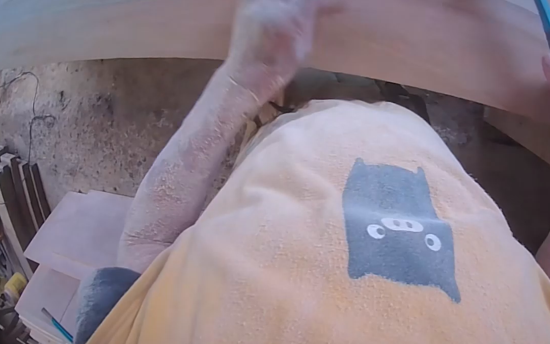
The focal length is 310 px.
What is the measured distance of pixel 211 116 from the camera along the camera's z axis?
319mm

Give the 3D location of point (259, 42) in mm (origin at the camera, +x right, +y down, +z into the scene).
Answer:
(-18, -124, 283)

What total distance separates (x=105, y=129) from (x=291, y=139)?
1.507 meters

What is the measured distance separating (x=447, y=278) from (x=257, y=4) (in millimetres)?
279

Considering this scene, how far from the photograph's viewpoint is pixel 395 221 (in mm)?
183

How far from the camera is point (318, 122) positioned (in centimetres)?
28.1

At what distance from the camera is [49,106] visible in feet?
4.841

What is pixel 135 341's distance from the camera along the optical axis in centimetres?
14.6

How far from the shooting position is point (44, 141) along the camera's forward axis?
157.9 cm

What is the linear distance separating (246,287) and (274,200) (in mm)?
74

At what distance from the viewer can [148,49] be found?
1.208ft

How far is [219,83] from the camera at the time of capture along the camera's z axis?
1.041 feet

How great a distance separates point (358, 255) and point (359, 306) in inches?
1.17

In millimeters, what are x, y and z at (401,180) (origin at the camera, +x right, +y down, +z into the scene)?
(93, 6, 218)

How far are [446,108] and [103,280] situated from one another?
1.385 metres

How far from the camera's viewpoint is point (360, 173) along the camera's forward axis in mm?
225

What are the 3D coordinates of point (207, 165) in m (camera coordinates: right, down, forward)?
(-0.075, -0.007, 0.339)
